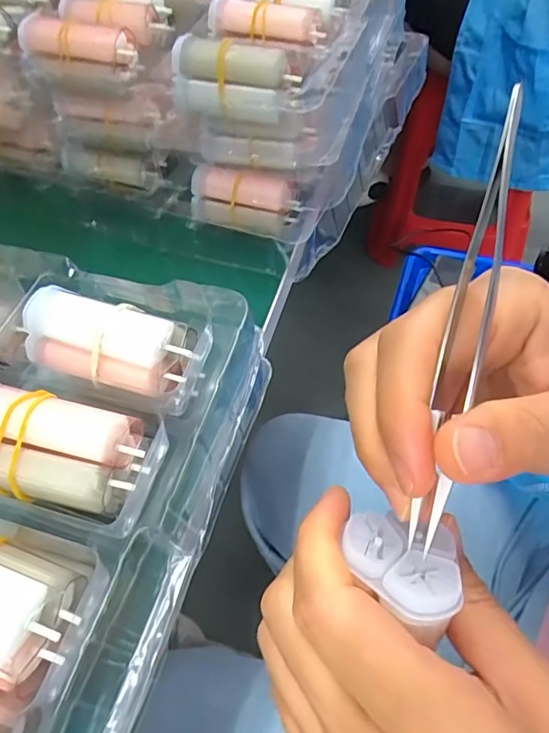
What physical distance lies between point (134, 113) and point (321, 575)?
0.28 meters

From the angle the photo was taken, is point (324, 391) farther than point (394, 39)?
Yes

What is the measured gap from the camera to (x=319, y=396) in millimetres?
1280

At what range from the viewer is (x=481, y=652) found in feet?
0.49

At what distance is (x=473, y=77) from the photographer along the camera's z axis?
3.188 feet

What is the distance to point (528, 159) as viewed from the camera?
39.76 inches

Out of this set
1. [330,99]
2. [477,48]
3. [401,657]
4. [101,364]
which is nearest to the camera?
[401,657]

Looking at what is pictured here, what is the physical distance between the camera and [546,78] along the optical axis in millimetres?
919

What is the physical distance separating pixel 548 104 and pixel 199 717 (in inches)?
43.40

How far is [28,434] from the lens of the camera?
0.576ft

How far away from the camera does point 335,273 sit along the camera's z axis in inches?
51.61

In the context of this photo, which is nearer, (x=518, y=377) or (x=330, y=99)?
(x=518, y=377)

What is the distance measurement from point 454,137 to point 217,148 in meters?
0.92

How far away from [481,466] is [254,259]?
213 mm

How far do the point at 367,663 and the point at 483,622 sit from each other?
4.9 centimetres

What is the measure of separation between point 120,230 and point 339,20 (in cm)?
19.3

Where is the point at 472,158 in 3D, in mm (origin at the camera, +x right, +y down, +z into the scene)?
(419, -439, 1062)

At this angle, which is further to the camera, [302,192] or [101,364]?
[302,192]

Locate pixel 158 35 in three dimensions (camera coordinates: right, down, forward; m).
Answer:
(-0.073, -0.208, 0.315)

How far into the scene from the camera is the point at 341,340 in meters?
1.31

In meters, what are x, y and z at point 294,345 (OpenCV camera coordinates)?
(0.050, -0.054, 1.271)

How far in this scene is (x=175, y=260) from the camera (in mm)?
322

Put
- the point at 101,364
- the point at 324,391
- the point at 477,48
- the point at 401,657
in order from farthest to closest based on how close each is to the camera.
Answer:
1. the point at 324,391
2. the point at 477,48
3. the point at 101,364
4. the point at 401,657
